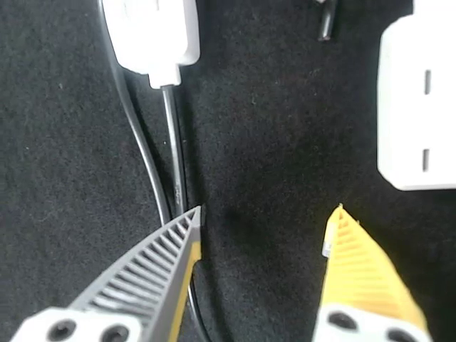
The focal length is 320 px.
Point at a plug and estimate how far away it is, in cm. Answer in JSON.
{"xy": [154, 33], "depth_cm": 11.1}
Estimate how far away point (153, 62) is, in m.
0.116
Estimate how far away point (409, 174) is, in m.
0.098
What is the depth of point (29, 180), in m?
0.151
